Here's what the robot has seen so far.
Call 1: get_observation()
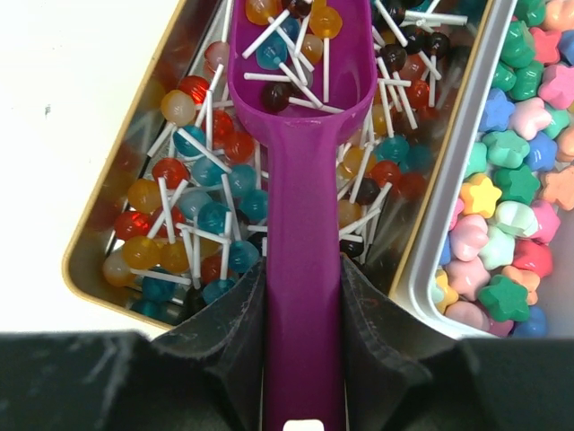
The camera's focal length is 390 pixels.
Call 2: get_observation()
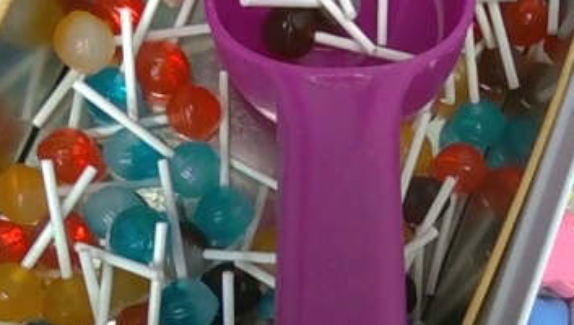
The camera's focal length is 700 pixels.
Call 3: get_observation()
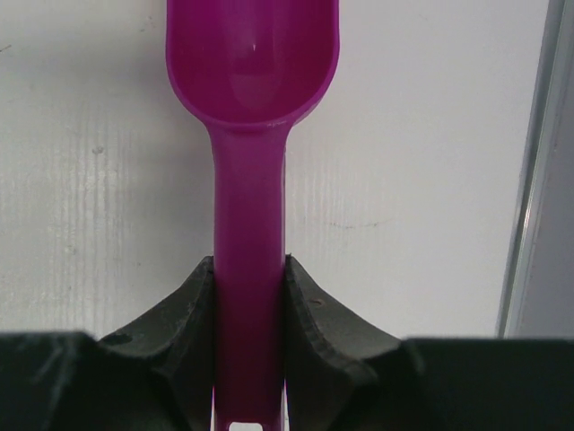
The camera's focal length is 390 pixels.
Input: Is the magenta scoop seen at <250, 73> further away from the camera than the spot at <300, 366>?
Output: Yes.
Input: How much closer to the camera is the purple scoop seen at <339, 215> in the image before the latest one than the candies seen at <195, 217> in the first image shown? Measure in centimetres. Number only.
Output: 3.9
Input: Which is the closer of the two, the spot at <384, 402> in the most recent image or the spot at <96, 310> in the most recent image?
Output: spot at <384, 402> in the most recent image
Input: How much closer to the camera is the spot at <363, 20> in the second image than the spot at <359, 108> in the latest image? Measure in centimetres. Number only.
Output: 3.9
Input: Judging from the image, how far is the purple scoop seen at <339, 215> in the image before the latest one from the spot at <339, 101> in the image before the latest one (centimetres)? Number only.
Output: 2.4
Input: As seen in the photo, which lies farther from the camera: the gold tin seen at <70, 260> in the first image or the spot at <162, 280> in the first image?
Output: spot at <162, 280> in the first image
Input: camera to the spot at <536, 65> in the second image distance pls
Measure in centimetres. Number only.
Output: 18.8
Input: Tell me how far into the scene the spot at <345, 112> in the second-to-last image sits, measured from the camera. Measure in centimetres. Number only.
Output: 13.5
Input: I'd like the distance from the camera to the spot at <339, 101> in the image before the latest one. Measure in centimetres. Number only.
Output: 13.7
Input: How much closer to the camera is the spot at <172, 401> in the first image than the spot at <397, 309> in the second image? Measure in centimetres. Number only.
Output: 6.9
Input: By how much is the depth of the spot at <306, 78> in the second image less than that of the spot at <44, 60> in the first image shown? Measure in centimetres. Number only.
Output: 4.3
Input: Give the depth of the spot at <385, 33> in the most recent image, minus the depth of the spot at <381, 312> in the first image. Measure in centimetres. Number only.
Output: 12.0
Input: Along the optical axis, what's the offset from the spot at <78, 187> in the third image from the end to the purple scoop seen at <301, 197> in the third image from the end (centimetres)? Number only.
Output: -5.4
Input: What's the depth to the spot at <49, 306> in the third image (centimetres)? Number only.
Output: 17.9
